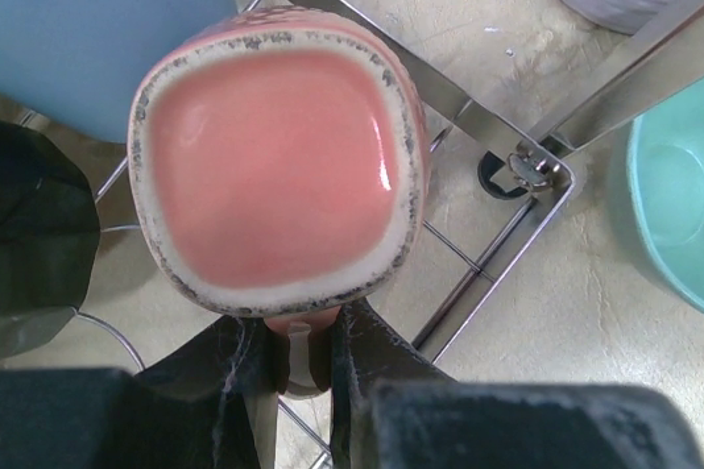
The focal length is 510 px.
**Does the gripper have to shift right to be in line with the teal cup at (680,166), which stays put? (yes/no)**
Yes

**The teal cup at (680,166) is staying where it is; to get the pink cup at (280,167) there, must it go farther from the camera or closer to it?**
farther

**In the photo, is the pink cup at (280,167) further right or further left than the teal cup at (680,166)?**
left

